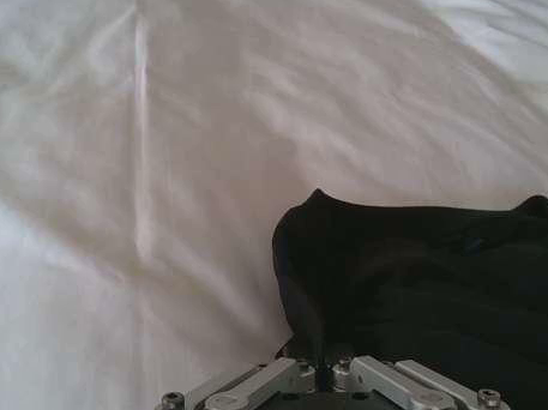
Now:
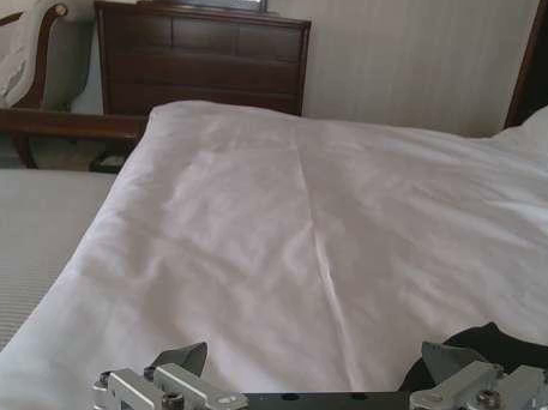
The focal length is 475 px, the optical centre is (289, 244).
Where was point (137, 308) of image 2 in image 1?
out of view
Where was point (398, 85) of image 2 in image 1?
out of view
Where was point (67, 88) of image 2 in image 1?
out of view
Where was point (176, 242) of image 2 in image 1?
out of view
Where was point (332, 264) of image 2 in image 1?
[153, 58]
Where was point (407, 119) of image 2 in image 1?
out of view
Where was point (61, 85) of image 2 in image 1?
out of view
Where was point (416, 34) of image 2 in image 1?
out of view
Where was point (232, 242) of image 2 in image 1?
[15, 37]
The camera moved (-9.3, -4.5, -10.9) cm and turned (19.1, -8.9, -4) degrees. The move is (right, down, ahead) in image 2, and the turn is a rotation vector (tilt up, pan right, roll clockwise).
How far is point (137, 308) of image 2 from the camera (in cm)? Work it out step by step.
In image 1: out of view, so can't triangulate
Depth by eye: about 44.4 cm
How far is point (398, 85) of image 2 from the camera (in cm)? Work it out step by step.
In image 1: out of view, so can't triangulate
Depth by eye: about 326.8 cm
